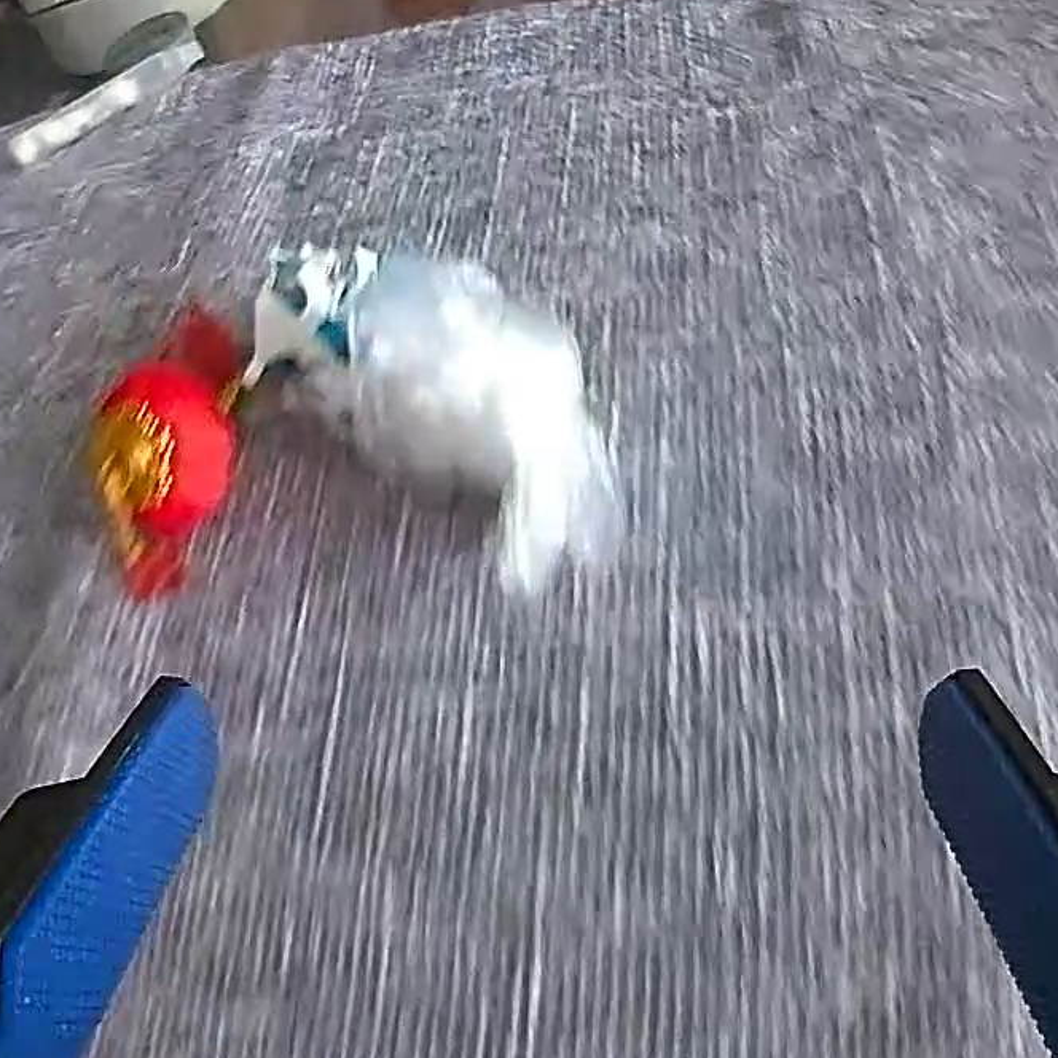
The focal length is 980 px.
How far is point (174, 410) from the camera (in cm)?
19.9
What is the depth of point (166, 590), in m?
0.206
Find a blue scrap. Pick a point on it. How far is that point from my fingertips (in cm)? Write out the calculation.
Where the fingertips would meet: at (568, 701), depth ≈ 12.9 cm
Blue scrap: at (475, 387), depth ≈ 17.7 cm
Forward = object depth - fingertip depth = 17.7 - 12.9 = 4.8 cm
Right of the fingertips ≈ -1.6 cm
Down from the fingertips ≈ -4.4 cm
Distance = √(forward² + right² + down²) = √(4.8² + (-1.6)² + (-4.4)²) = 6.7 cm
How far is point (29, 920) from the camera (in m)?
0.067
